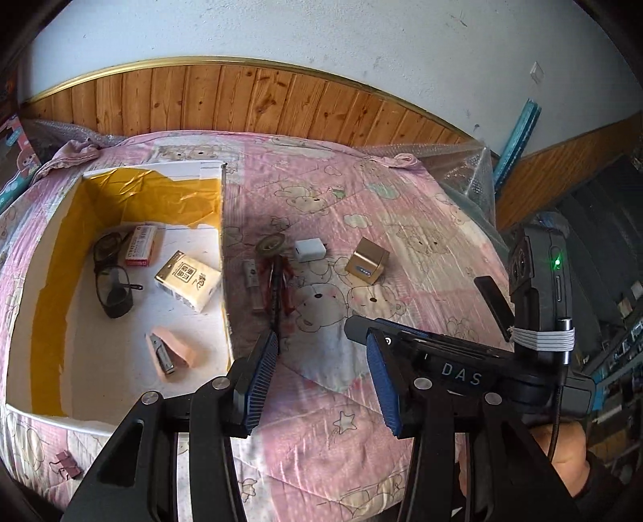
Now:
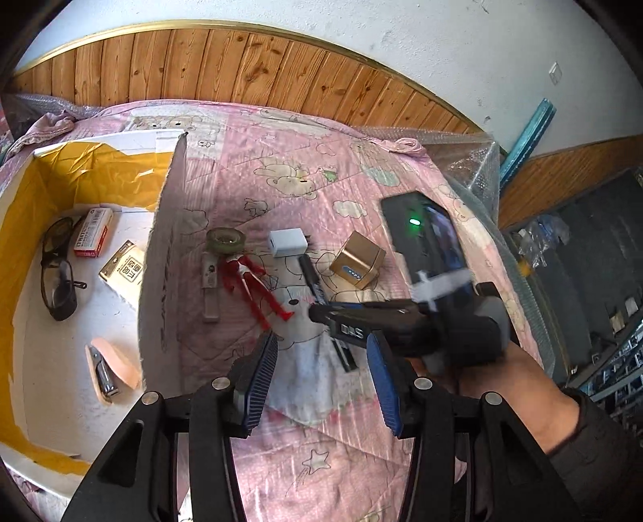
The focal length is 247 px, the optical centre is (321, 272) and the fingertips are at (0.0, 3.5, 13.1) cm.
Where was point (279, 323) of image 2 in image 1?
[308, 311]
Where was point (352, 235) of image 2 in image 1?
[361, 241]
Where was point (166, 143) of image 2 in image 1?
[209, 171]
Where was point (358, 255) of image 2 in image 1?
[367, 255]
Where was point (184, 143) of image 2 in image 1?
[224, 173]
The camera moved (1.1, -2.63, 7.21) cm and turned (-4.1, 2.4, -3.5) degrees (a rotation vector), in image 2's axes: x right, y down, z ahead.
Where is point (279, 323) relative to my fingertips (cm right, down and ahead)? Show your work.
In image 1: (308, 311)
Lens distortion: small
Corrected for the turn = (308, 311) rotated by (4.1, -2.4, 3.5) degrees = (296, 292)
Disparity in y = 292 - 323 = -31 px
Pixels from centre = 292 - 272 = 20 px
Depth = (focal length * move down - pixels from centre * move ahead) / disparity = (247 * (-2.63) - 20 * 7.21) / (-31) = (-649.61 - 144.2) / (-31) = -793.81 / (-31) = 25.6 cm
Right of the camera = (x - centre x) * depth / focal length = (279 - 321) * 25.6 / 247 = -4.4 cm
Down from the camera = (y - centre y) * depth / focal length = (323 - 272) * 25.6 / 247 = 5.3 cm
Offset = (right, down, depth) - fingertips = (-4.4, 5.3, 25.6) - (0.0, 3.5, 13.1) = (-4.4, 1.8, 12.5) cm
Between the fingers? no
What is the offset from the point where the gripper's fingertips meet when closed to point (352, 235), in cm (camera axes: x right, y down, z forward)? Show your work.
In image 1: (361, 241)
Lens distortion: too large to triangulate
Depth ~ 30.9 cm
Right of the camera = (x - centre x) * depth / focal length = (352 - 321) * 30.9 / 247 = 3.9 cm
Down from the camera = (y - centre y) * depth / focal length = (235 - 272) * 30.9 / 247 = -4.6 cm
Offset = (right, down, depth) - fingertips = (3.9, -4.6, 30.9) - (0.0, 3.5, 13.1) = (3.9, -8.1, 17.8) cm
Between the fingers? no
